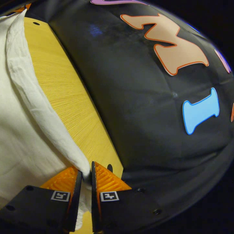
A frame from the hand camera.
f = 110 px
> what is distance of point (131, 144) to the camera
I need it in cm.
48.8 cm
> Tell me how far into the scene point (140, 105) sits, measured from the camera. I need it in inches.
16.0 in
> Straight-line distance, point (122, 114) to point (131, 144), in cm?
17.9 cm
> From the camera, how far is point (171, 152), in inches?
18.5 in
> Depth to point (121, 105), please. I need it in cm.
41.9 cm
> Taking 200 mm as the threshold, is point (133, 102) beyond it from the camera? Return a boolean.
True
